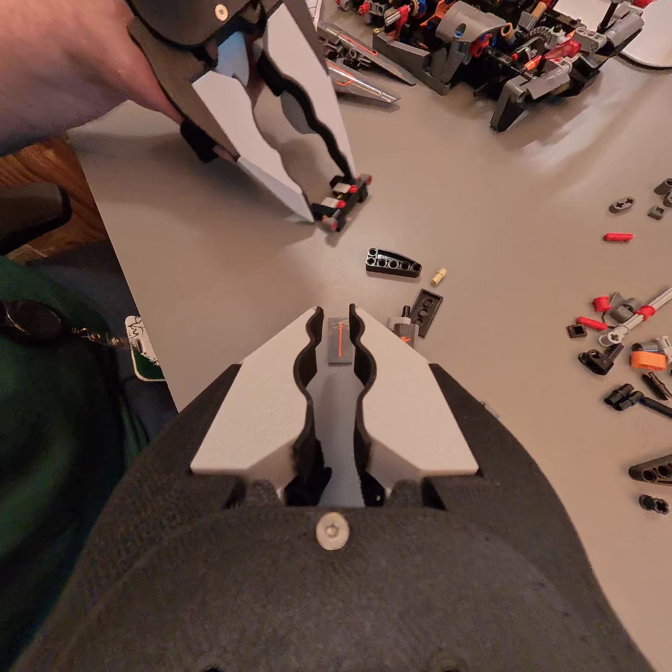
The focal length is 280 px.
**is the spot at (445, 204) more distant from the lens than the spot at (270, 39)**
Yes.

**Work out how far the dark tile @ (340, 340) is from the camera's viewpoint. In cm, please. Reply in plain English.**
Approximately 19.1 cm.

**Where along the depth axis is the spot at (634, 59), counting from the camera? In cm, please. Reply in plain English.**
23.8 cm or so.

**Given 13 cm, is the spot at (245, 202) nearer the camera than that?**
No.

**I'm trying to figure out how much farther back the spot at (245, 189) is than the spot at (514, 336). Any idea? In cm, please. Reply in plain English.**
That's about 6.1 cm.

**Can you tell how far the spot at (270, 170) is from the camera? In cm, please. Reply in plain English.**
19.0 cm.

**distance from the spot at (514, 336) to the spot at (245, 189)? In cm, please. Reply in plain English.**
Close to 23.9 cm.

